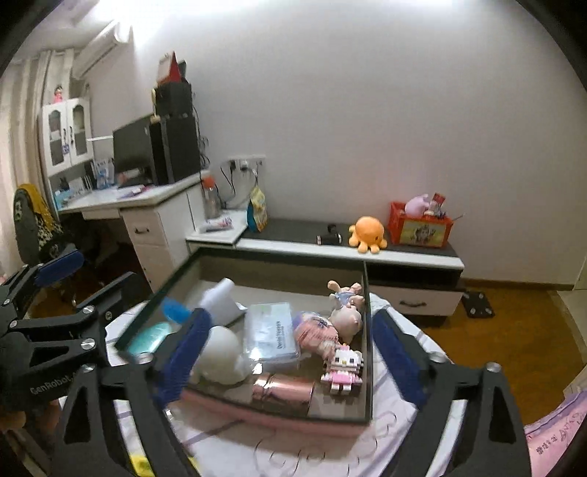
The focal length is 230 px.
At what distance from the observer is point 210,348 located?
0.19m

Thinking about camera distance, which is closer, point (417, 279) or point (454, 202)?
point (417, 279)

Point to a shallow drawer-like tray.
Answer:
(368, 330)

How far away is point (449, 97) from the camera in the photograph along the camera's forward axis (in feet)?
2.51

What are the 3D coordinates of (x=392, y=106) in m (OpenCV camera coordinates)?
(0.537, -0.746, 0.900)

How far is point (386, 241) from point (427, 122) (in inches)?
27.83

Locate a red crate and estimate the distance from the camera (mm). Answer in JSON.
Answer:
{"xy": [418, 226], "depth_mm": 977}

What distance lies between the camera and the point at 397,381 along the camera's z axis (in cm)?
7.4

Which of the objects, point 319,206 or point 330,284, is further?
point 319,206

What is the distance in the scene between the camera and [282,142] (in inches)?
44.85

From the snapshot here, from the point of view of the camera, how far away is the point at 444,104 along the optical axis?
799 millimetres

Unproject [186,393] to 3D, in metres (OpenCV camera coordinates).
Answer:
(-0.098, 0.137, 0.170)

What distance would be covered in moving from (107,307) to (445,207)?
1.45m

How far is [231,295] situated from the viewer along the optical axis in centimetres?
27.9

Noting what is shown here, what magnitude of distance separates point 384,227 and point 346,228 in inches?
9.57

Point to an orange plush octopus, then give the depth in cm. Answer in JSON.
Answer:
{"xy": [368, 234], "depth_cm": 98.3}

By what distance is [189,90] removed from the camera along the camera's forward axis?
37.72 inches

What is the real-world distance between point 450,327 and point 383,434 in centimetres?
119.8

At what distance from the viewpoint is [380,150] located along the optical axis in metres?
1.04

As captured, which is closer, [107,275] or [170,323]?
[170,323]
